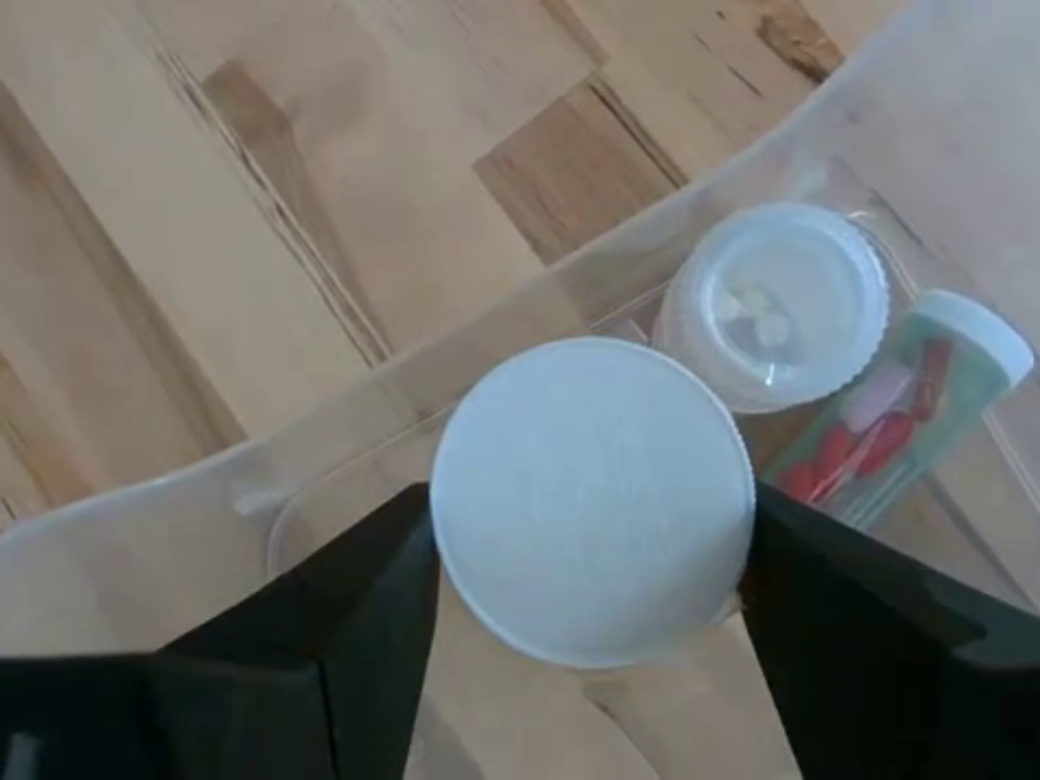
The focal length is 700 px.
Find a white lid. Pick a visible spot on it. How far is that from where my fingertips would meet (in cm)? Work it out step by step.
Where the fingertips would meet: at (598, 508), depth: about 10.9 cm
White lid: at (592, 477), depth: about 9.4 cm
Ahead = object depth - fingertip depth = 9.4 - 10.9 = -1.5 cm
Right of the fingertips: about -0.2 cm
Down from the fingertips: about -0.7 cm
Distance = sqrt(ahead^2 + right^2 + down^2) = sqrt((-1.5)^2 + (-0.2)^2 + (-0.7)^2) = 1.7 cm
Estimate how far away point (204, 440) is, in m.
0.182
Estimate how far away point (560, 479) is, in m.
0.094
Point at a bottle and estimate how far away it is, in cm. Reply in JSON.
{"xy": [954, 358], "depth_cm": 14.3}
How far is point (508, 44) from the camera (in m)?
0.175
